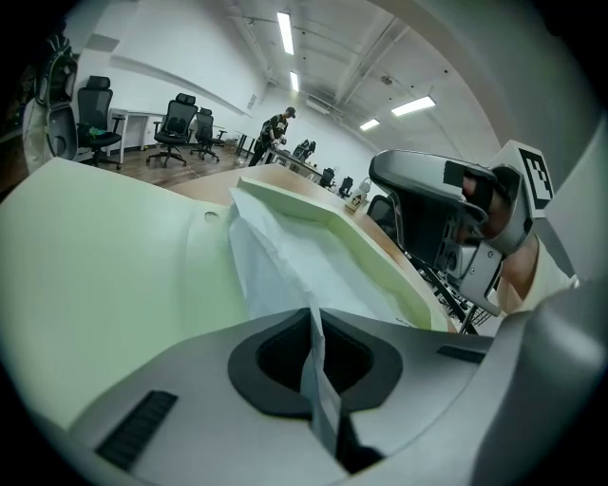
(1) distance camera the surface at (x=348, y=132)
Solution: 464.2 centimeters.
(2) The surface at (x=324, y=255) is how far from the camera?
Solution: 22.5 centimeters.
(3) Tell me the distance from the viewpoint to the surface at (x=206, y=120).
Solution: 217.1 centimeters.
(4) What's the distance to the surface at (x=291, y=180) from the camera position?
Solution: 66.2 centimeters.
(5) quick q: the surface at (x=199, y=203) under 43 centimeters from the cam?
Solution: Yes.
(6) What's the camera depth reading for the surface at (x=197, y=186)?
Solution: 21.0 centimeters.
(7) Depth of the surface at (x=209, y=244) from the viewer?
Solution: 14.2 centimeters.
